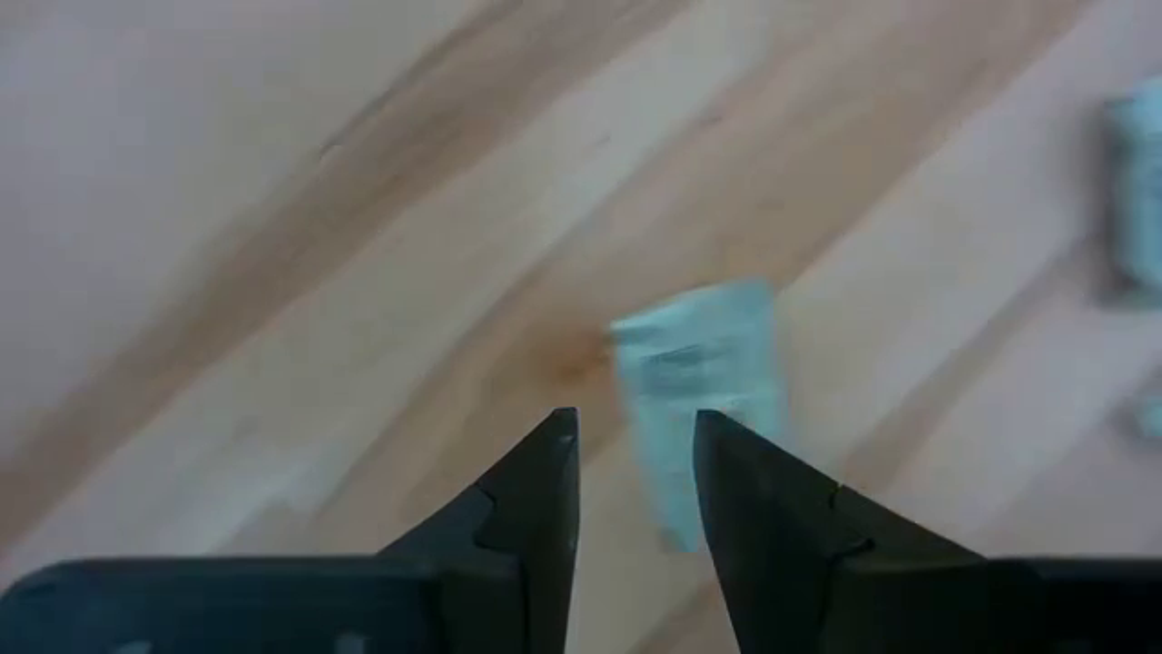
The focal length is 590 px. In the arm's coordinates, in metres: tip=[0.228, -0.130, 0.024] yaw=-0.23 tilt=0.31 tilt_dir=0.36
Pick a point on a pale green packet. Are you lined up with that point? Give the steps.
Pale green packet: pixel (696, 344)
Going straight down, the gripper lands at: (606, 400)
Offset right in the picture ≈ 0.021 m
Offset up in the picture ≈ 0.013 m
Picture right, in the arm's axes = (cos(yaw), sin(yaw)) = (cos(-0.23), sin(-0.23)) = (0.974, -0.228)
Picture up, in the arm's axes = (-sin(yaw), cos(yaw)) = (0.228, 0.974)
Move = offset right * picture right + offset up * picture up = 0.021 * (0.974, -0.228) + 0.013 * (0.228, 0.974) = (0.023, 0.008) m
Target = tip + move = (0.228, -0.130) + (0.023, 0.008) = (0.251, -0.122) m
Length of the move = sqrt(0.023^2 + 0.008^2) = 0.024 m
Lined up (within 0.02 m)? 0.024 >= 0.02, so no
